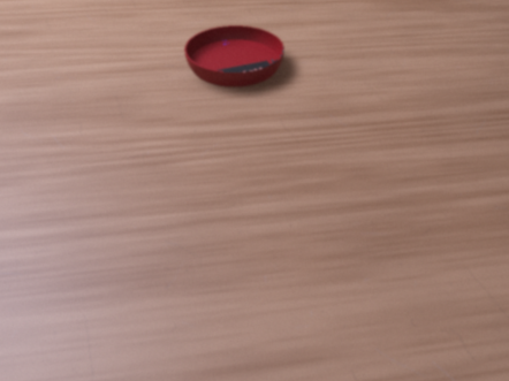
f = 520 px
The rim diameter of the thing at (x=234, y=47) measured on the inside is 0.071 m.
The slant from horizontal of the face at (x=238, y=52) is 0 degrees.
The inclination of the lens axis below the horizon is 43 degrees.
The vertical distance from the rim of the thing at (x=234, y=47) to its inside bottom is 0.011 m.
